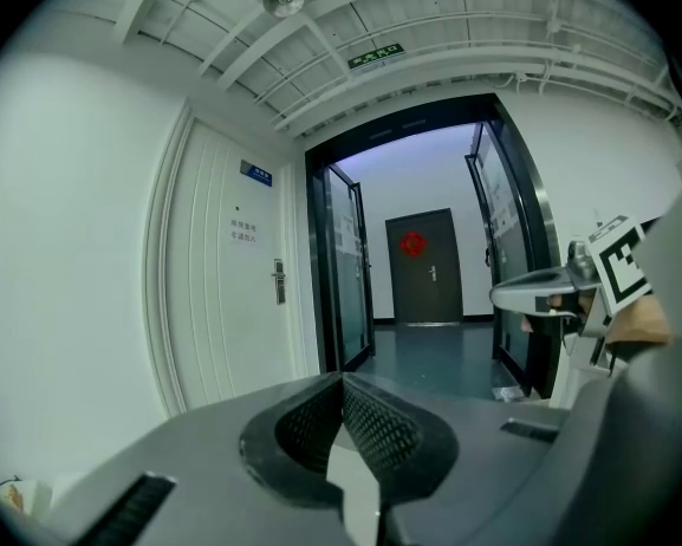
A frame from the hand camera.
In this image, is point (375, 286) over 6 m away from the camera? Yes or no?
No.

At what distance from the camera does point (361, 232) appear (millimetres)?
It's 2262 mm away.

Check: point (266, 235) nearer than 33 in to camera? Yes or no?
No.

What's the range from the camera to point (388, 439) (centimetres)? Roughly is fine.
Roughly 6 cm.

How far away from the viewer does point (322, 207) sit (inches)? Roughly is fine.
Its depth is about 65 in.

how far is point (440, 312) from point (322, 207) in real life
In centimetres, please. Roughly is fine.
It comes to 311 cm.

